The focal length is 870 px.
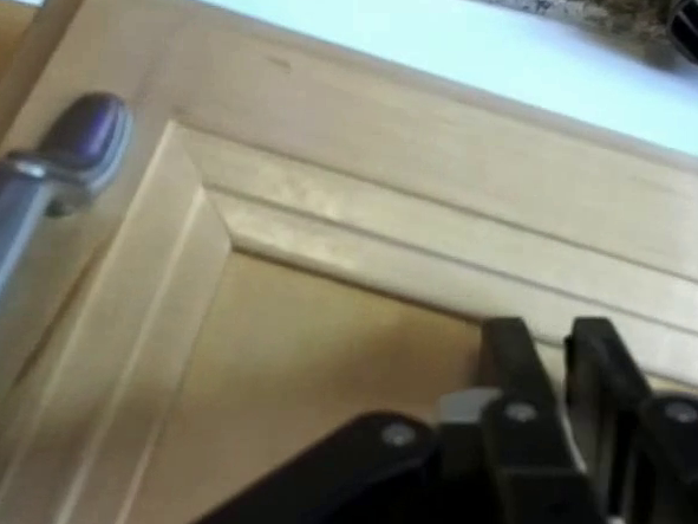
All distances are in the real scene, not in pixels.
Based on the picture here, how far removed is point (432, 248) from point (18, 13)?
15.5 cm

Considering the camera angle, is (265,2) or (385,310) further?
(265,2)

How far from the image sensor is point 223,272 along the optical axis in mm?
185

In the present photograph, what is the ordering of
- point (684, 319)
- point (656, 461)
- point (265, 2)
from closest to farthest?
point (656, 461) < point (684, 319) < point (265, 2)

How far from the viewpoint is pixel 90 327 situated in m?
0.161

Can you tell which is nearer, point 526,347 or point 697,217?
point 526,347

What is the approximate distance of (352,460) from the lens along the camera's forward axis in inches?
4.45

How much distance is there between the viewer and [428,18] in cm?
69.6

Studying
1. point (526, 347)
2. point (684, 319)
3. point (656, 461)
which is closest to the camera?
point (656, 461)

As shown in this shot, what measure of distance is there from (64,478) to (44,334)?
26 mm

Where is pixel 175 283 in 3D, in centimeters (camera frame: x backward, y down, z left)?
(-17.6, 0.4, 3.5)

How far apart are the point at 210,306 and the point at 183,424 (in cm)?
2.5

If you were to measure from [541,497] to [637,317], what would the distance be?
0.087 meters

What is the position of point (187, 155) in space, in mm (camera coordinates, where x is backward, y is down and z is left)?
(-182, -22, 33)

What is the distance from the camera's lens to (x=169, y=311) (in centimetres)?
17.4

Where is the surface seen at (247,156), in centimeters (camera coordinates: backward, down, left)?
(-18.2, -2.2, 2.1)

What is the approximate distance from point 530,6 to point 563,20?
2.9cm

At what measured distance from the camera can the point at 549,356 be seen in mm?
172

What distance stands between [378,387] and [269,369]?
0.022m

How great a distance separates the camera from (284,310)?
18.1 cm

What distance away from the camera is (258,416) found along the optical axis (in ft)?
0.564

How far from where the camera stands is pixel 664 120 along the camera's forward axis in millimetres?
660

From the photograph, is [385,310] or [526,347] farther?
[385,310]
